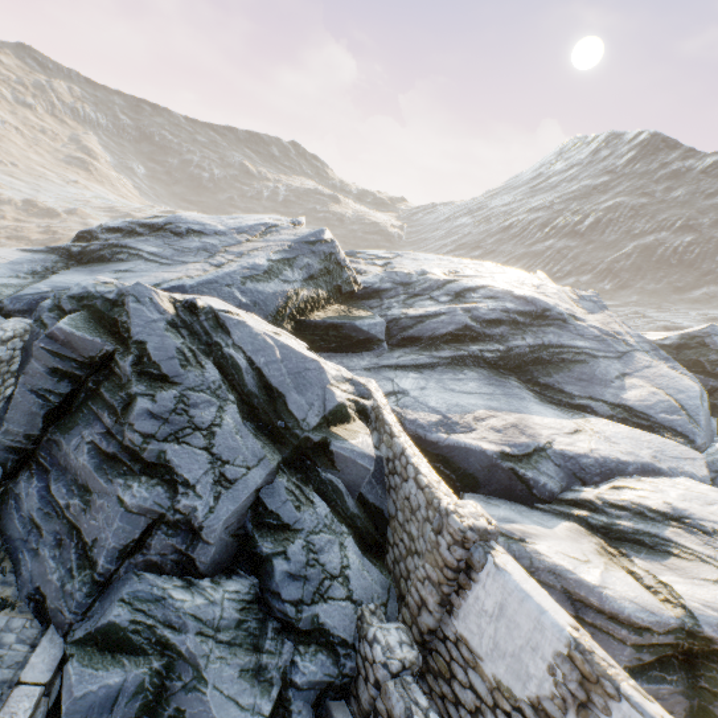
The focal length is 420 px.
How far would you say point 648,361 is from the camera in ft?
57.2

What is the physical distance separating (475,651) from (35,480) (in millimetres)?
7934

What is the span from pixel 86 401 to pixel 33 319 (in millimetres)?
3511

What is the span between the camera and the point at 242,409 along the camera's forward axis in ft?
26.2

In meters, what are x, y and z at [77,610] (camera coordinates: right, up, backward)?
(-4.01, -3.56, -6.01)

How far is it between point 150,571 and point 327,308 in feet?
34.3

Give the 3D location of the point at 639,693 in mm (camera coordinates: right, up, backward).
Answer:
(2945, -3513, -4742)

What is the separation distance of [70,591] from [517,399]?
12051 millimetres

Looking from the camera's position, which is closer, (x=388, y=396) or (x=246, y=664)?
(x=246, y=664)

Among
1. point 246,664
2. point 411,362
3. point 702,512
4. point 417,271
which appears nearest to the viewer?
point 246,664

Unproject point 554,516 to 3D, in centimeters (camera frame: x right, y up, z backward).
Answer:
(439, -352, -987)

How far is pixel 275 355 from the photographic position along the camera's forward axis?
8.65m

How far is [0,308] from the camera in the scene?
10.3 m

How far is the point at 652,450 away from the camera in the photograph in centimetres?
1241

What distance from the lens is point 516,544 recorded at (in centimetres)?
842

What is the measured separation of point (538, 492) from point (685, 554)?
8.87ft

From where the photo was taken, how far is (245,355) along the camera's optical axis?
8.29 metres

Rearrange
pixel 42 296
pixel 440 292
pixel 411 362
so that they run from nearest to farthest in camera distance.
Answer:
pixel 42 296 → pixel 411 362 → pixel 440 292

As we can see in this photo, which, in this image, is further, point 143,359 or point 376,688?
point 143,359

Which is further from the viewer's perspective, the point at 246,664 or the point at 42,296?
the point at 42,296

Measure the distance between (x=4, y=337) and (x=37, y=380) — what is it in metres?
1.76

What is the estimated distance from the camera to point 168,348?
300 inches

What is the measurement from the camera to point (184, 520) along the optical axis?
6430 mm
